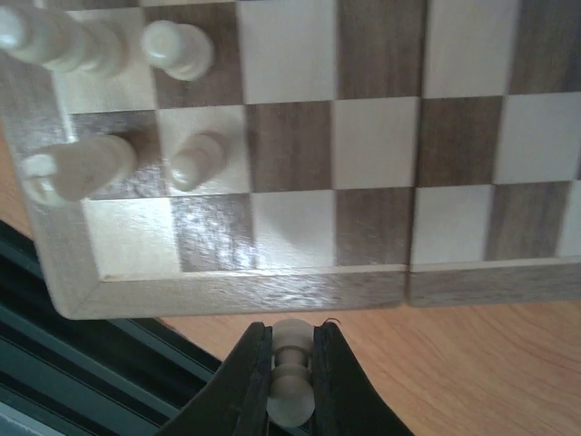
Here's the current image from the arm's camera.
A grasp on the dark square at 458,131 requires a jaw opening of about 2.7 centimetres.
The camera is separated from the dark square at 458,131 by 12.2 centimetres.
